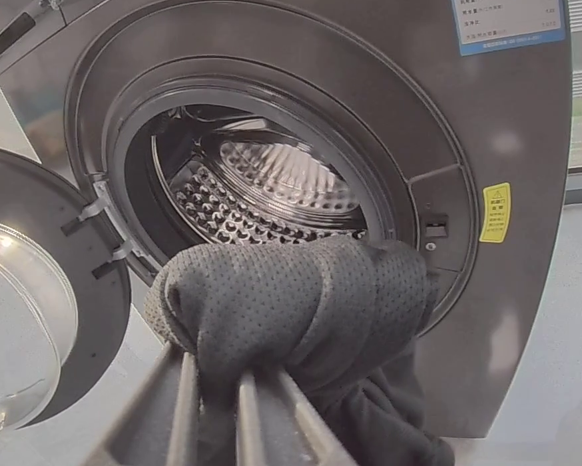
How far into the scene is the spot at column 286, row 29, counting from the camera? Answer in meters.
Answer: It's roughly 0.209m from the lens.
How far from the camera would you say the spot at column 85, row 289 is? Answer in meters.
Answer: Maybe 0.425m.
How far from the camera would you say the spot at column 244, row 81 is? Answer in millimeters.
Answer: 249mm.
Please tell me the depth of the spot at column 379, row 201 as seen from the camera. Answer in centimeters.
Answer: 28.7cm, roughly.
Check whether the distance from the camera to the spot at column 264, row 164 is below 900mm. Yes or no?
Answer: Yes
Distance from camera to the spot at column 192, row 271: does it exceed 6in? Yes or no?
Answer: No
